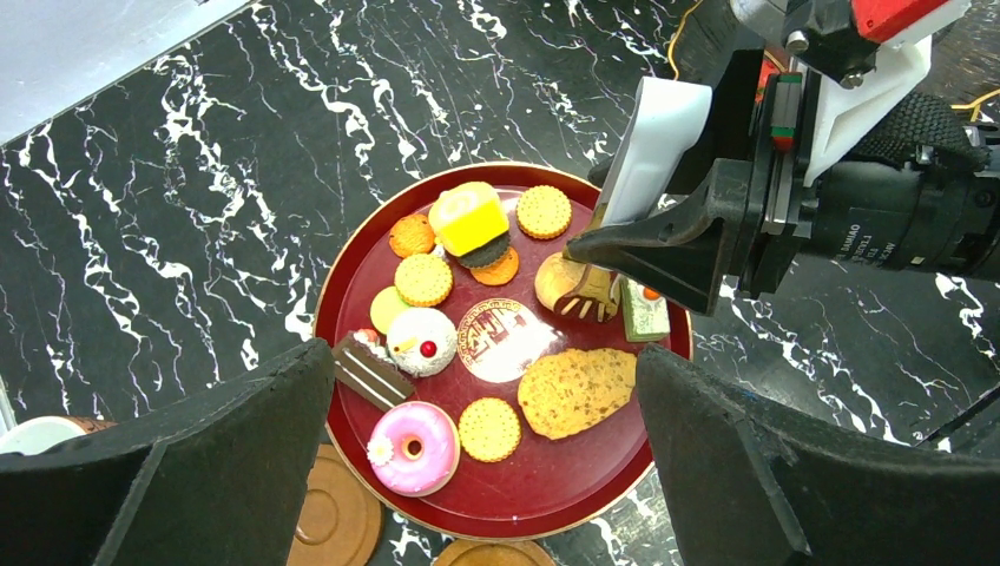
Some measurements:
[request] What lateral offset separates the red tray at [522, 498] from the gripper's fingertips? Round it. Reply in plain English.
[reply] About 3 cm to the right, I think.
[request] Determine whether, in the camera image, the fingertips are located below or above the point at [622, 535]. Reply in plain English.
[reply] In the camera image, the fingertips are above the point at [622, 535].
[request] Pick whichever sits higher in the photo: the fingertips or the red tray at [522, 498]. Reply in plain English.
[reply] The fingertips are higher in the photo.
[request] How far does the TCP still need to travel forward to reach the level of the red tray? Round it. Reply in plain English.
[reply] That'd be 4 cm.
